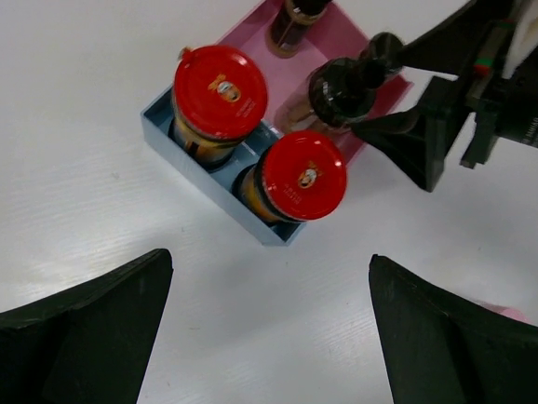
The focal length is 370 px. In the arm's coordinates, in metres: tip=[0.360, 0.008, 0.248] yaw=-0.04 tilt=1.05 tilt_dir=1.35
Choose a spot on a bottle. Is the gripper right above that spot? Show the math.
Bottle: pixel (302, 8)
Spot straight below the gripper: (207, 265)
Gap right in the picture ≈ 0.068 m
Gap up in the picture ≈ 0.233 m
Picture right, in the arm's axes = (cos(yaw), sin(yaw)) = (cos(-0.04), sin(-0.04)) = (0.999, -0.040)
Picture up, in the arm's axes = (-sin(yaw), cos(yaw)) = (0.040, 0.999)
Move = gap right × picture right + gap up × picture up = 0.068 × (0.999, -0.040) + 0.233 × (0.040, 0.999) = (0.077, 0.230) m
Target = tip + move = (0.360, 0.008) + (0.077, 0.230) = (0.437, 0.238) m
Distance to move = √(0.077² + 0.230²) = 0.243 m
Lined up (within 0.02 m)? 0.243 ≥ 0.02, so no
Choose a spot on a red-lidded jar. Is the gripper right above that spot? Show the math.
Red-lidded jar: pixel (220, 94)
Spot straight below the gripper: (207, 265)
Gap right in the picture ≈ -0.011 m, after correcting for the viewing angle (in raw pixels, the point is right of the landing spot)
Gap up in the picture ≈ 0.113 m
Picture right, in the arm's axes = (cos(yaw), sin(yaw)) = (cos(-0.04), sin(-0.04)) = (0.999, -0.040)
Picture up, in the arm's axes = (-sin(yaw), cos(yaw)) = (0.040, 0.999)
Move = gap right × picture right + gap up × picture up = -0.011 × (0.999, -0.040) + 0.113 × (0.040, 0.999) = (-0.006, 0.113) m
Target = tip + move = (0.360, 0.008) + (-0.006, 0.113) = (0.354, 0.121) m
Distance to move = √((-0.006)² + 0.113²) = 0.113 m
Lined up (within 0.02 m)? 0.113 ≥ 0.02, so no
